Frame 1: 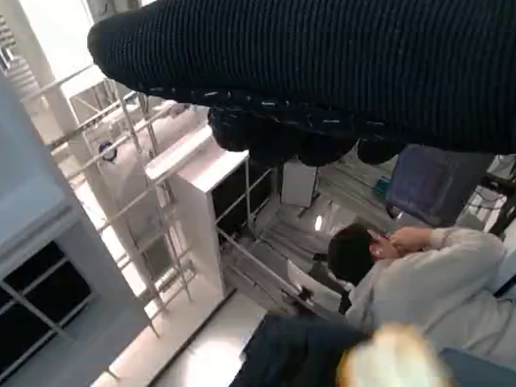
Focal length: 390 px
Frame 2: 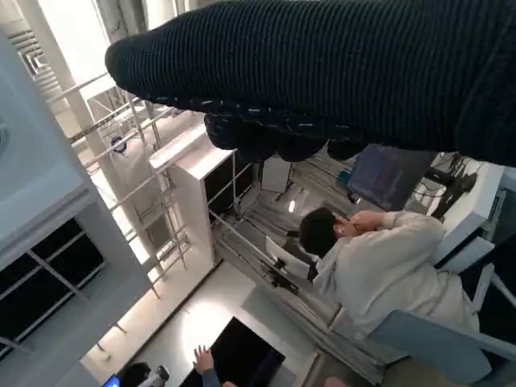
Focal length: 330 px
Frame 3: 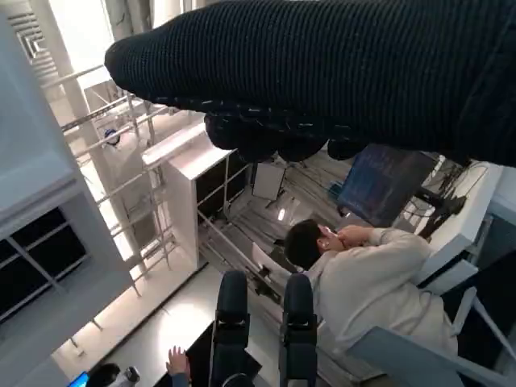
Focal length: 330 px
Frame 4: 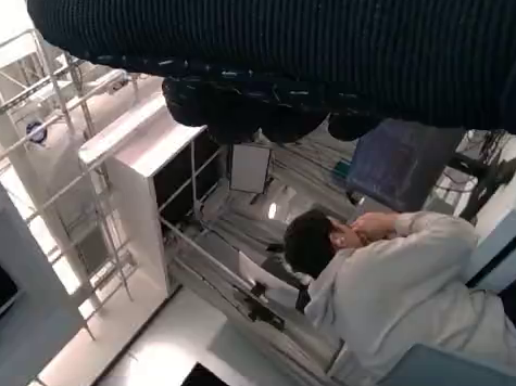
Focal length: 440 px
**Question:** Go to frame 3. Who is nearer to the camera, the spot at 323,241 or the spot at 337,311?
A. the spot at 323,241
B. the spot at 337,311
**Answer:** B. the spot at 337,311

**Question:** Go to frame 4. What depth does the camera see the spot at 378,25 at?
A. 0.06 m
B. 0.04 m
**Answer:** A. 0.06 m

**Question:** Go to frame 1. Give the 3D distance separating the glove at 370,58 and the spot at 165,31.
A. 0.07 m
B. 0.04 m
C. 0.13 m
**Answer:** B. 0.04 m

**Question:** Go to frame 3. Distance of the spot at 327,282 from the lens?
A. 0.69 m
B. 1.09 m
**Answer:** B. 1.09 m

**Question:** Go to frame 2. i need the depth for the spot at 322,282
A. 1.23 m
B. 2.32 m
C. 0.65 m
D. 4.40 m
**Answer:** A. 1.23 m

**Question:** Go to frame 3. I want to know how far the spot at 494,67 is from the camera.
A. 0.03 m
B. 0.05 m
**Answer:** B. 0.05 m

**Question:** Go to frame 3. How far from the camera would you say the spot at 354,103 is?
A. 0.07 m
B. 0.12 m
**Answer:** A. 0.07 m

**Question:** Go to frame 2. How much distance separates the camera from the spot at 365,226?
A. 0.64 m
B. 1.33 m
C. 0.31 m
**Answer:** B. 1.33 m

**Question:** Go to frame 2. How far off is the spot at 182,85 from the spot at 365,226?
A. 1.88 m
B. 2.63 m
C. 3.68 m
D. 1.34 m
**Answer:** D. 1.34 m

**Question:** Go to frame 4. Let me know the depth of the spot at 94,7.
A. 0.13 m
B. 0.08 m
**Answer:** B. 0.08 m

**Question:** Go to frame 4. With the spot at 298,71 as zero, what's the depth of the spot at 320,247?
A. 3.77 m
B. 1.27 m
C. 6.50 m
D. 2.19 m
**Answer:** B. 1.27 m

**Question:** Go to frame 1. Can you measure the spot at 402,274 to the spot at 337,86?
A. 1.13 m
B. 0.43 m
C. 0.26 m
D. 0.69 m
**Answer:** A. 1.13 m

